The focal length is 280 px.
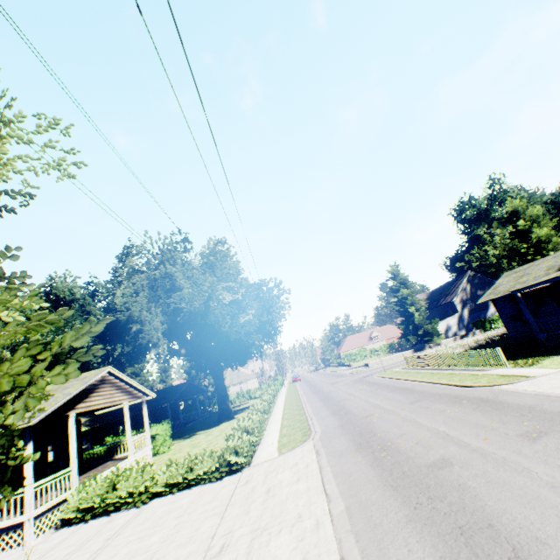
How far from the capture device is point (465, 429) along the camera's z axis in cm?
984

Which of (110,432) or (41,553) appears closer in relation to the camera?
(41,553)

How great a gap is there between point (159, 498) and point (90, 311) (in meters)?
26.3

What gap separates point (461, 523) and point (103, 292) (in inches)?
1560

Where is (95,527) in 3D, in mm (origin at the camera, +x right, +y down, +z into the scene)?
(-7185, 9642, 10922)

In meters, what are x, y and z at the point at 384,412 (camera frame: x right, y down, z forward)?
(5.67, 7.19, 15.20)

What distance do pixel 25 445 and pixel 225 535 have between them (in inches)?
401

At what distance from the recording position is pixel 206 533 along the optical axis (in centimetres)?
796

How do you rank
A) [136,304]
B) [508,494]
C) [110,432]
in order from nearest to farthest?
[508,494] < [136,304] < [110,432]

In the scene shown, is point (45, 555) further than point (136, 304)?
No

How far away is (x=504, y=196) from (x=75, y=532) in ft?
265

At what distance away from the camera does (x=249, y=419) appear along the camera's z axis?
1786 centimetres

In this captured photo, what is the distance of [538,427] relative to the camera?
27.6 feet

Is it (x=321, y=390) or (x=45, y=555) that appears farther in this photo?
(x=321, y=390)

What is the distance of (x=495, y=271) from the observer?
46.2 m

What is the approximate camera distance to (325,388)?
35219 millimetres

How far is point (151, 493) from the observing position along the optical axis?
12125 millimetres

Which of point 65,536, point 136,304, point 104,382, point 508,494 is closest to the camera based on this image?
point 508,494

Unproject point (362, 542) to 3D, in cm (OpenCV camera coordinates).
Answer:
(167, 533, 567)

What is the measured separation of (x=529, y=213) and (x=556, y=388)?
34.1 meters

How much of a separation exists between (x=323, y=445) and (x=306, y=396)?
2062 centimetres

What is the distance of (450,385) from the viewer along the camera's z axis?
17109 millimetres

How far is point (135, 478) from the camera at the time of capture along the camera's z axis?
1266 centimetres
